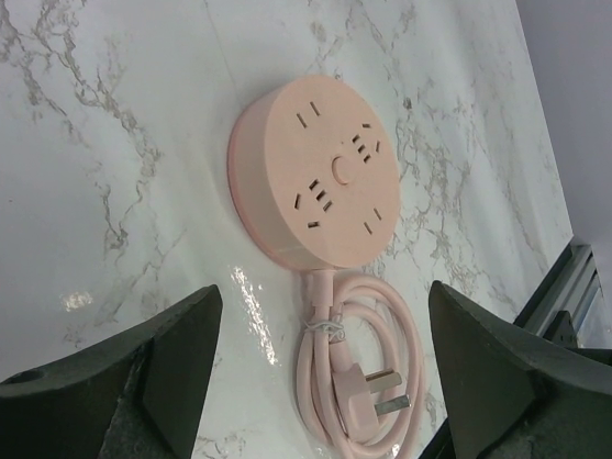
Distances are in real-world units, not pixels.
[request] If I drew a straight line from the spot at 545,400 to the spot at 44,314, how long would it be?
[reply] 15 centimeters
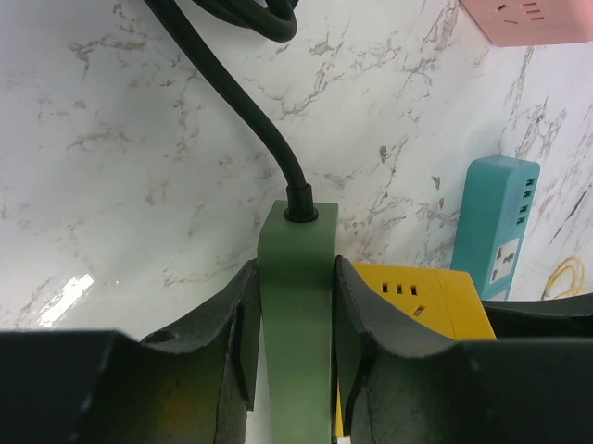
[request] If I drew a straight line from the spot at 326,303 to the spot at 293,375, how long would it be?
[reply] 4 centimeters
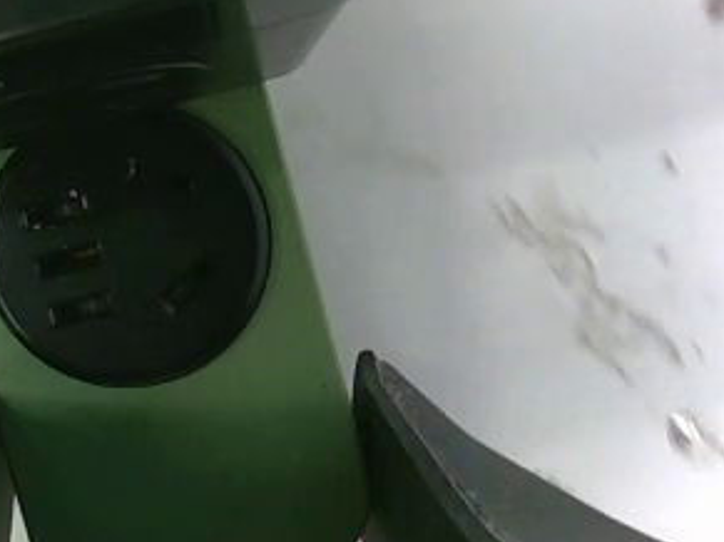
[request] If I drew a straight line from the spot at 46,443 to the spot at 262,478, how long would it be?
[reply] 3 centimeters
